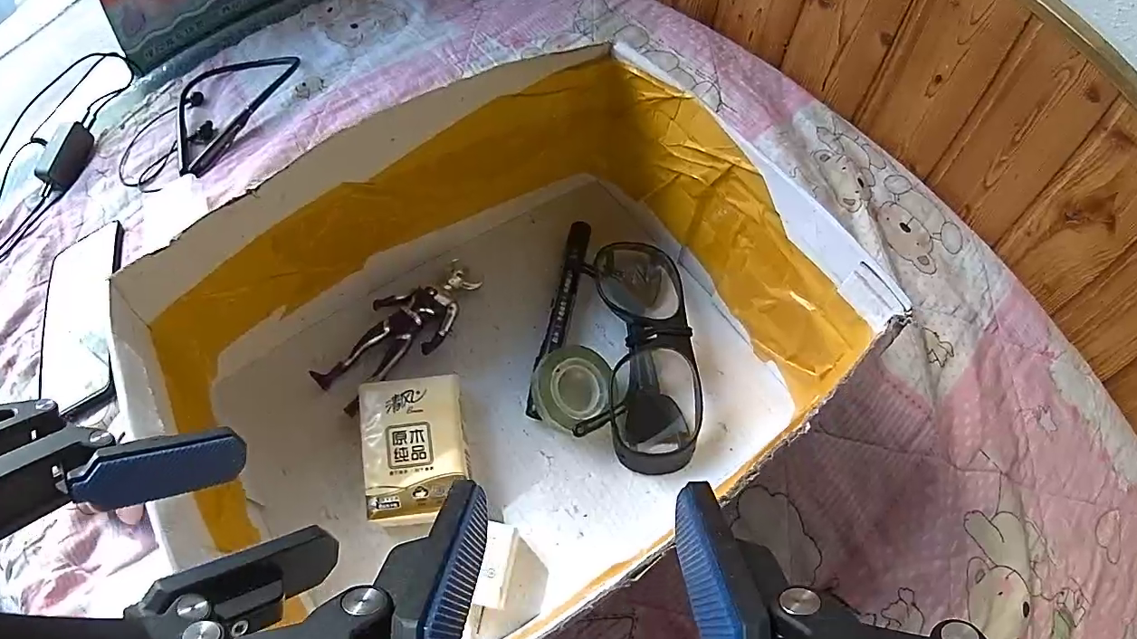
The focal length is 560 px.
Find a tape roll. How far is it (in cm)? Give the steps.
Pixel: (571, 380)
Edges: (552, 352), (590, 418)
Size in the image = sqrt((590 - 552)^2 + (418 - 352)^2) = 76 px
True size: about 4.1 cm
Distance = focal length * true size / size in the image = 560 * 4.1 / 76 = 30.2 cm
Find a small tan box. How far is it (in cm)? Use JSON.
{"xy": [410, 422], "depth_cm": 27.0}
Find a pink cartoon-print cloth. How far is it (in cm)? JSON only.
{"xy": [974, 474], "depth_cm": 30.5}
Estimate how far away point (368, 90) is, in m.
0.422
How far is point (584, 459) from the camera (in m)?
0.296
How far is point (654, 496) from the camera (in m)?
0.290
